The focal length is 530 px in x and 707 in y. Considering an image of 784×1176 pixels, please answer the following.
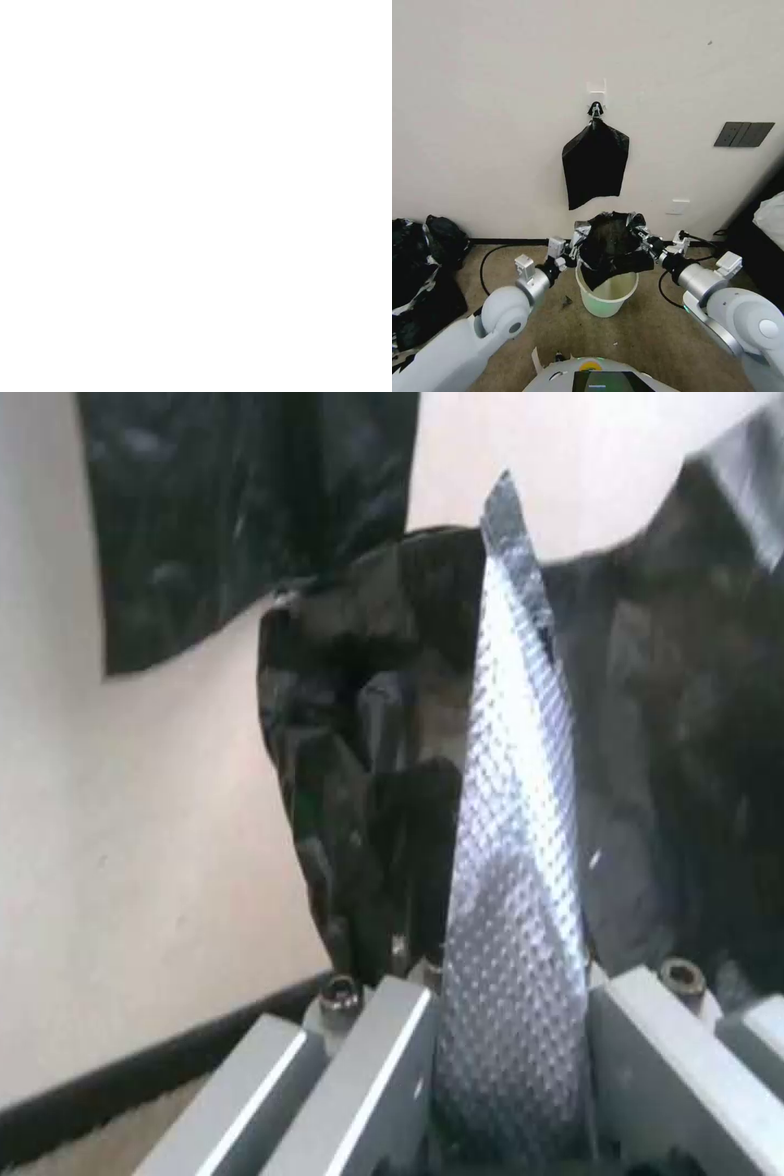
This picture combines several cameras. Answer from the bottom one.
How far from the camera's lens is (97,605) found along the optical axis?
1.226ft

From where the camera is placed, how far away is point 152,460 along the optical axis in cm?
31.9

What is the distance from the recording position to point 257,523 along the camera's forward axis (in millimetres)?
376

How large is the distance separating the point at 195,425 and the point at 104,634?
124 millimetres

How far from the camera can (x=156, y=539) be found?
0.342 m

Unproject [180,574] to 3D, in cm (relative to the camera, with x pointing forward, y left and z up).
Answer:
(36.1, 13.8, 10.4)

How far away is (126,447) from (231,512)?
6.8 cm

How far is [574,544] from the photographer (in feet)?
1.967

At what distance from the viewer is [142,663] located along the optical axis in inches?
15.28

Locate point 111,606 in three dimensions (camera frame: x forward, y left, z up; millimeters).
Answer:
(356, 179, 86)

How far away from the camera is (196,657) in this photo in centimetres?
42.8

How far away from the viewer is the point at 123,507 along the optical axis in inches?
12.72

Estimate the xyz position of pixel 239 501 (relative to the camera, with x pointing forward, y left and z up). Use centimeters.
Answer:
(36.5, 10.1, 14.2)

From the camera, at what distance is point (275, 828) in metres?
0.544
